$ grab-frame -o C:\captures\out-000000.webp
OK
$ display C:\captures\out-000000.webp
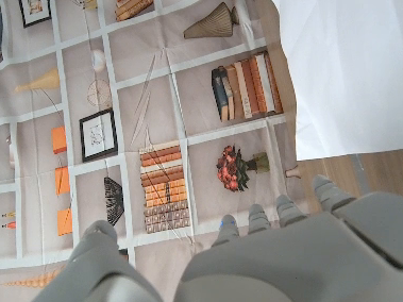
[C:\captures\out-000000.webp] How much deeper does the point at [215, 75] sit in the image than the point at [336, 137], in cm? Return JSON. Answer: {"answer_cm": 31.0}
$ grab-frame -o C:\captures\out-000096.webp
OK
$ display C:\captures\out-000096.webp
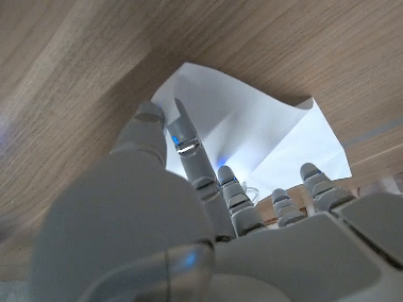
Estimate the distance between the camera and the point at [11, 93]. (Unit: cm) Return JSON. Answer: {"answer_cm": 19.8}
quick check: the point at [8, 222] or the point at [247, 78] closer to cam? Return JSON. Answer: {"answer": "point at [247, 78]"}
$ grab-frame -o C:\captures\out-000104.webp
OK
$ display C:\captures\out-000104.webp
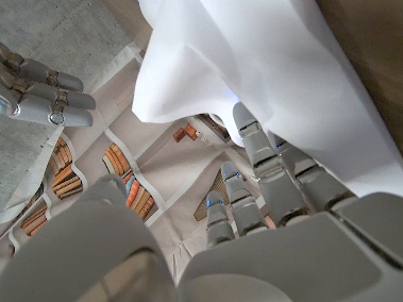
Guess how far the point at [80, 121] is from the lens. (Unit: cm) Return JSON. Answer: {"answer_cm": 21.9}
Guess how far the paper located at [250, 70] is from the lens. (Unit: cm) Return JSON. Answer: {"answer_cm": 12.8}
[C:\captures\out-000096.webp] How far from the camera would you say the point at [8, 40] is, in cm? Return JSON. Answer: {"answer_cm": 16.6}
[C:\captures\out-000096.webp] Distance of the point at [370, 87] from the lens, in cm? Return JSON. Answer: {"answer_cm": 25.6}
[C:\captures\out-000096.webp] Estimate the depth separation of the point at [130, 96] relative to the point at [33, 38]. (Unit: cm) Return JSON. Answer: {"answer_cm": 5.0}
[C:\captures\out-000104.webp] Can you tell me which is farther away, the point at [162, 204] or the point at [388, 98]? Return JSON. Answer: {"answer": "point at [162, 204]"}
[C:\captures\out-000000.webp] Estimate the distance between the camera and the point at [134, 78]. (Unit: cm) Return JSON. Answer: {"answer_cm": 61.7}
